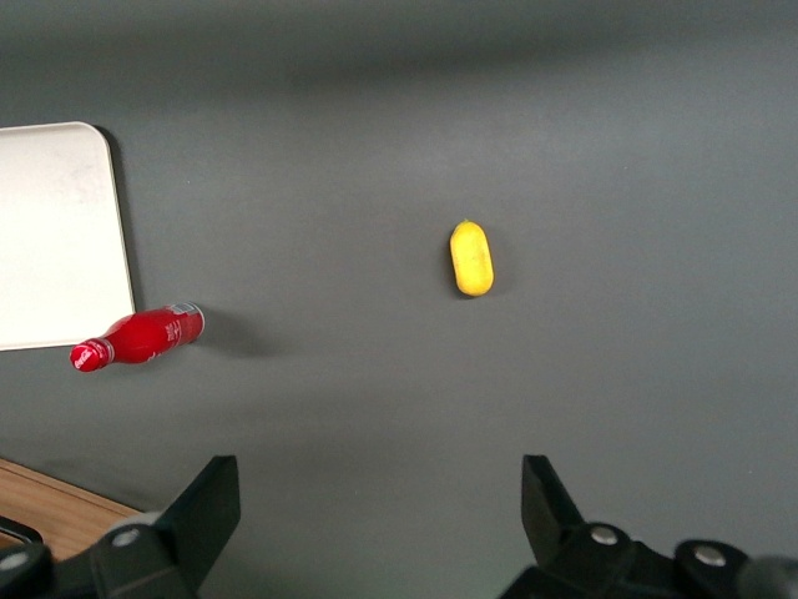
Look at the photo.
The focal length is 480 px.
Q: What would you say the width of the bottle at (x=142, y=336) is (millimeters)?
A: About 50 millimeters.
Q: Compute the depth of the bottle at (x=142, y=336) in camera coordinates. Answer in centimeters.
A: About 48.6 centimeters.
